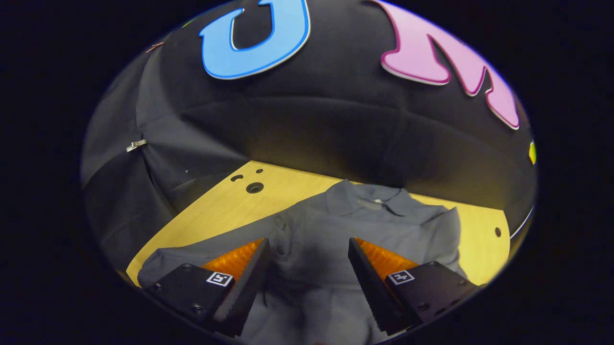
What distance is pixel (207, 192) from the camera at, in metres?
0.414 metres
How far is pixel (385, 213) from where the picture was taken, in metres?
0.334 metres
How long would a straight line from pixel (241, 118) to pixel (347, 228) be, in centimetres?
40.8 centimetres
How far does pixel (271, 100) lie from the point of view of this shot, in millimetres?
289 millimetres
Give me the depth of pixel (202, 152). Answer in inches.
19.0 inches
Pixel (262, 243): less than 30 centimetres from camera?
yep
